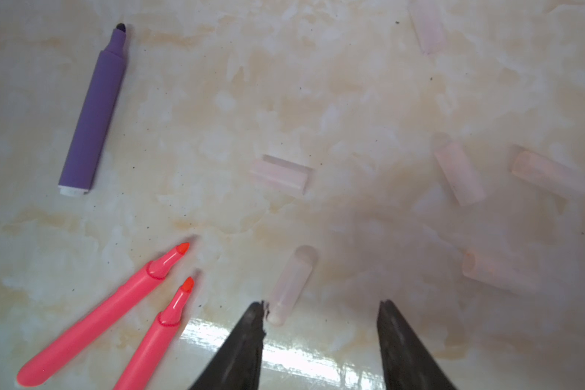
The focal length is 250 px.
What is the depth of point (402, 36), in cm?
17.9
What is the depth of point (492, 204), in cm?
15.6
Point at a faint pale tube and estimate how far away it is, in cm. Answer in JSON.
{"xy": [285, 294], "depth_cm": 15.7}
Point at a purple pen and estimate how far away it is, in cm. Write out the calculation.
Position in the image: (97, 108)
Edges: (72, 195), (121, 23)
Span in pixels = √((121 − 72)² + (195 − 23)²) = 179 px
True span ≈ 12.3 cm
Depth = focal length × true span / span in pixels = 250 × 12.3 / 179 = 17.2 cm
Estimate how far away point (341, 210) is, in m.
0.16
